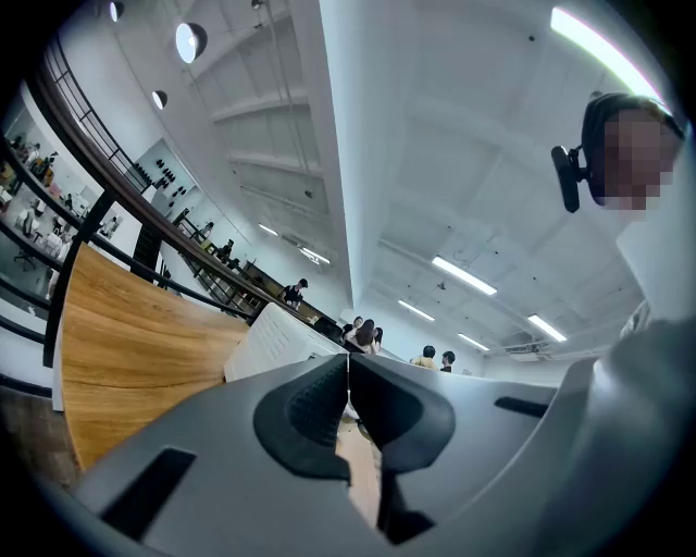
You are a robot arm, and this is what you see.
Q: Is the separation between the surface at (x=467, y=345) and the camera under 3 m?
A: no
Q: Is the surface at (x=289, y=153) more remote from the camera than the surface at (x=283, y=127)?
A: yes
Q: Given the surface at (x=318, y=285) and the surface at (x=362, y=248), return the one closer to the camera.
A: Of the surface at (x=318, y=285) and the surface at (x=362, y=248), nearest the camera position is the surface at (x=362, y=248).
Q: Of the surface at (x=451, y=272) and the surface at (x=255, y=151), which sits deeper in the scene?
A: Seen from the camera, of the surface at (x=451, y=272) and the surface at (x=255, y=151) the further one is the surface at (x=255, y=151).
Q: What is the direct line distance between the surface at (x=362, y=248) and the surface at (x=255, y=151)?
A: The 3D distance between the surface at (x=362, y=248) and the surface at (x=255, y=151) comes to 3.99 m.
